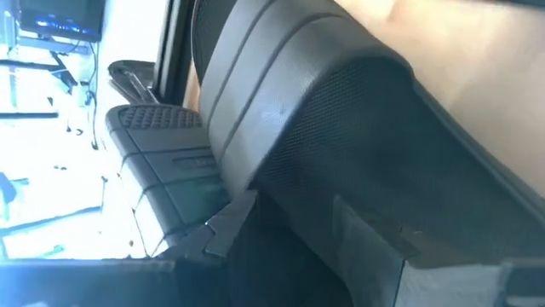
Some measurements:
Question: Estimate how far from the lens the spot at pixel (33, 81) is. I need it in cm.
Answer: Depth: 274.3 centimetres.

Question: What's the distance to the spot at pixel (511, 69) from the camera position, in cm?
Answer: Estimated at 10.5 centimetres.

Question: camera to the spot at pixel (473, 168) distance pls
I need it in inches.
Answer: 4.4 inches or so.

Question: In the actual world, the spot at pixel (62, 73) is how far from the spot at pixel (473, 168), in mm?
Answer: My estimate is 3589 millimetres.

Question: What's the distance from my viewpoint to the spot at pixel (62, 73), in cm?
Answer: It's roughly 278.2 centimetres from the lens.

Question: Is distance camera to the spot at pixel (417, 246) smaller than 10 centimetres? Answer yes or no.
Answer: yes

